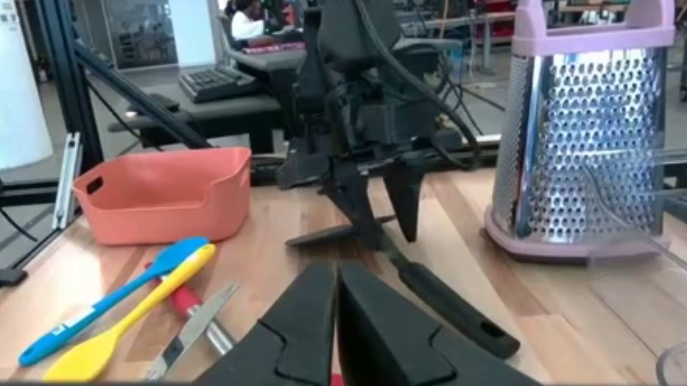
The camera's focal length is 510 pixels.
How much farther from the viewer is the spot at (158, 165) than the spot at (435, 340)? Round it.
=> approx. 60 centimetres
Would you say the spot at (173, 184) or the spot at (623, 136) is farther from the camera?
=> the spot at (173, 184)
The spot at (625, 296) and the spot at (187, 21): which of them is farther from the lens?
=> the spot at (187, 21)
What's the length of the vector from the spot at (158, 165) to the spot at (103, 333)? Round it.
=> approx. 33 centimetres
Guess how far the spot at (103, 333) is from the lens. Round it.
=> approx. 39 centimetres
